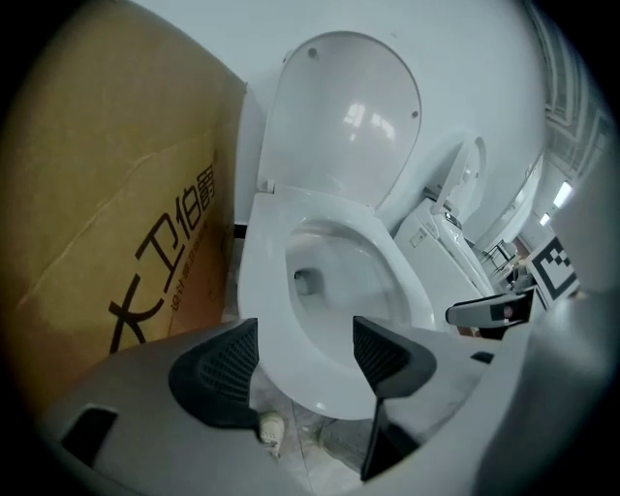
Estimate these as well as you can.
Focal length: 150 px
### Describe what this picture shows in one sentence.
A gripper with two black ridged fingers is held over an open white toilet, with a large cardboard box on the left and more white bathroom fixtures on the right.

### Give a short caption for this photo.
Gripper over an open white toilet

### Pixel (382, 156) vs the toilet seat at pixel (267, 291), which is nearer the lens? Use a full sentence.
Between pixel (382, 156) and the toilet seat at pixel (267, 291), the one closer to the camera is the toilet seat at pixel (267, 291).

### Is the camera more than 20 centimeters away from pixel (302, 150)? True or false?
true

